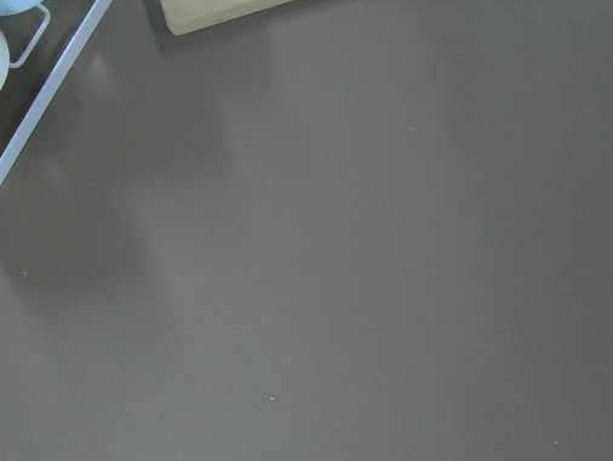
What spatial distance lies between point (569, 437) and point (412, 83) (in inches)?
10.06

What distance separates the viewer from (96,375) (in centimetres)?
37.9

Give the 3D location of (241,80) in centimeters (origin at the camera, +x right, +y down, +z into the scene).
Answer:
(-4.3, -10.0, 38.2)

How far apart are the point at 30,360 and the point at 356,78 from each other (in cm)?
28.9

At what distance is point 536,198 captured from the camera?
0.369 meters

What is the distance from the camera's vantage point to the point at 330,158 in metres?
0.377

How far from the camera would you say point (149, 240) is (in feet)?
1.249

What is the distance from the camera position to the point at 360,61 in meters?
0.379

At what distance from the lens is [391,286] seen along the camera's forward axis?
372mm

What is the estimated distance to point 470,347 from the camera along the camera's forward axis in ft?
1.207

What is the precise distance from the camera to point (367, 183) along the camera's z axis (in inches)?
14.77

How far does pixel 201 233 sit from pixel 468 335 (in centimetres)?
18.9

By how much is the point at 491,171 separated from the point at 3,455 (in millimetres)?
378

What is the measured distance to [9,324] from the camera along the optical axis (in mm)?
383

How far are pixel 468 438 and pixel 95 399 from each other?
0.818 ft

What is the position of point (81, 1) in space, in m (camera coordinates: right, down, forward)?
(-0.152, -0.154, 0.387)

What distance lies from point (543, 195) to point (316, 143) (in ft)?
0.505

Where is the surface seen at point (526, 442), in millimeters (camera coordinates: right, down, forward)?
(144, 139, 364)
